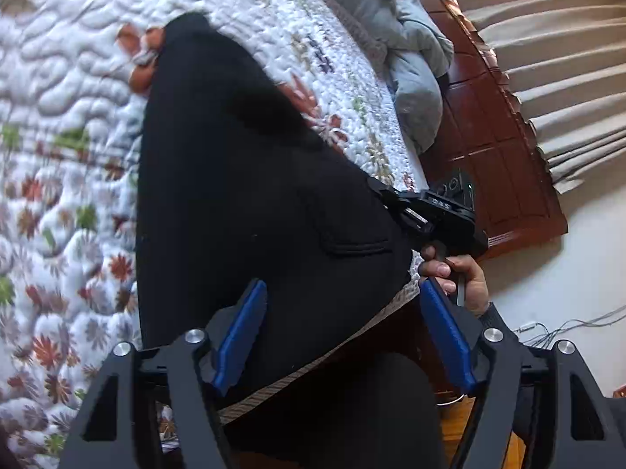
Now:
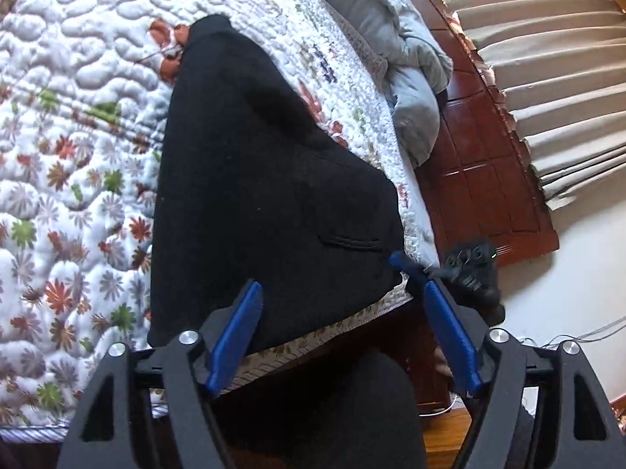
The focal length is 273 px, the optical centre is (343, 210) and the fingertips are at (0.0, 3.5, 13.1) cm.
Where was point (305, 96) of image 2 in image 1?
[298, 91]
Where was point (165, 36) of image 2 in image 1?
[136, 42]
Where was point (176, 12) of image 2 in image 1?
[148, 14]
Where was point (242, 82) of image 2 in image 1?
[223, 85]
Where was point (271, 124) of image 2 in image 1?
[258, 129]
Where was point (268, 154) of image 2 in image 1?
[259, 160]
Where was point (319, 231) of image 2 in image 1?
[323, 239]
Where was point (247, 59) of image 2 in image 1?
[227, 59]
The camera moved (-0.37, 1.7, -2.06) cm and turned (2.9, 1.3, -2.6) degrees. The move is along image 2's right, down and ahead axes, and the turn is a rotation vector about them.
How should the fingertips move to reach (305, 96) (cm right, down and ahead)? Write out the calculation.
Same point in image 1: (298, 91)
Lens distortion: small
With the camera's turn undone = (298, 91) rotated by (-2.9, -1.3, 2.6) degrees = (298, 105)
Disparity in y = 105 - 96 = 9 px, too small to triangulate
Estimated depth ≈ 32.4 cm
Right of the camera ≈ -4.9 cm
Down from the camera ≈ -14.5 cm
Offset = (right, down, depth) - fingertips = (-4.9, -14.5, 32.4) - (0.0, 3.5, 13.1) = (-4.9, -18.0, 19.3) cm
Between the fingers? no
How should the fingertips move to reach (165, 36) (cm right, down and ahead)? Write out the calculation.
Same point in image 1: (136, 42)
Lens distortion: too large to triangulate
Estimated depth ≈ 13.8 cm
Right of the camera ≈ -13.2 cm
Down from the camera ≈ -12.9 cm
Offset = (right, down, depth) - fingertips = (-13.2, -12.9, 13.8) - (0.0, 3.5, 13.1) = (-13.2, -16.4, 0.7) cm
Between the fingers? no
